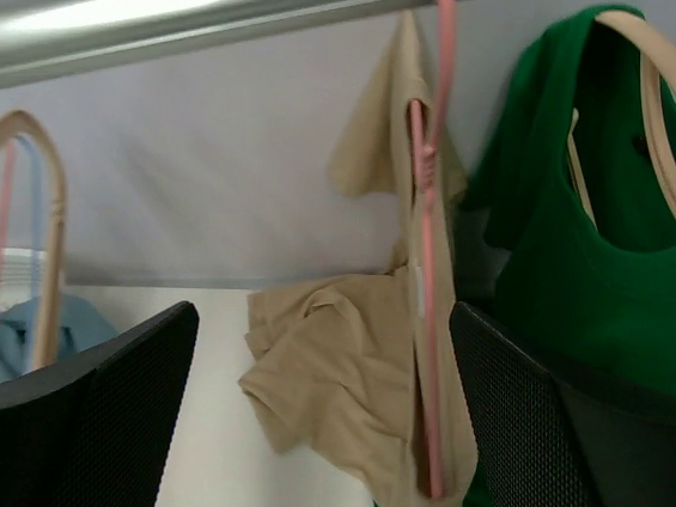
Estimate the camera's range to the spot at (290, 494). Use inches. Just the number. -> 20.2
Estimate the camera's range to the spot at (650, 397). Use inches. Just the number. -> 3.1
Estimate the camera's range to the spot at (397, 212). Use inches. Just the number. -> 21.4
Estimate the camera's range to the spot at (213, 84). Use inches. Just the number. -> 16.1
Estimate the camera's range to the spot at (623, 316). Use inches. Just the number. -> 8.9
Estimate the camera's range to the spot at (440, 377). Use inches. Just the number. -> 9.3
